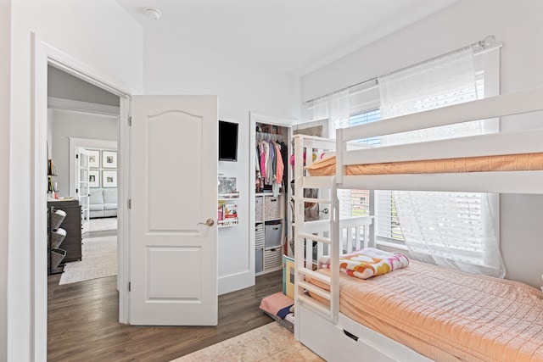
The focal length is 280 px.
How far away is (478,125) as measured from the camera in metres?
2.16

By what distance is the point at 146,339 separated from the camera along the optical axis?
7.54 feet

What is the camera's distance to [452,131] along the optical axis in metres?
2.28

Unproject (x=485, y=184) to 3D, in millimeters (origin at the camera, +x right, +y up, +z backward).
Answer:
(955, -15, -1234)

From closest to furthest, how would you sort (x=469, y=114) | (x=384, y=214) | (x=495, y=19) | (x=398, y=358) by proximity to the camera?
(x=469, y=114), (x=398, y=358), (x=495, y=19), (x=384, y=214)

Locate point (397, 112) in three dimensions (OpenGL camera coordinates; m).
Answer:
(1.24, 0.67, -2.72)

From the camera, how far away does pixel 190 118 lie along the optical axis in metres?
2.58

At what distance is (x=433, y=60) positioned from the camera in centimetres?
248

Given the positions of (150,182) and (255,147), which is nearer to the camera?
(150,182)

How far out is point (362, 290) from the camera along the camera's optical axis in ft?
6.18

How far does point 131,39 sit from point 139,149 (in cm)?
102

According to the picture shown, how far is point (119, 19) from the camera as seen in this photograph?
237 centimetres

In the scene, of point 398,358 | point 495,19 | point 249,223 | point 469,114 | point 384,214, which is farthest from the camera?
point 249,223

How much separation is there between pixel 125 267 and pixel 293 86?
3040 mm

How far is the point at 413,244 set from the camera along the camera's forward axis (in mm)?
2609

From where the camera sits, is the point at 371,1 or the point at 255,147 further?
the point at 255,147

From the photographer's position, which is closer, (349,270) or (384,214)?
(349,270)

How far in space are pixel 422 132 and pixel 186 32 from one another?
8.23 feet

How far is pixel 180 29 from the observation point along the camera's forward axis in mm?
2801

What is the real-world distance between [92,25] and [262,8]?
1.36 m

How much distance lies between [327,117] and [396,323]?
100 inches

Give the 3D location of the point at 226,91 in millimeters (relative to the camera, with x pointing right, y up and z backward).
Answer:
(-531, 1072, -3301)

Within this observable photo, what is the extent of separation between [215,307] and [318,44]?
9.66 ft
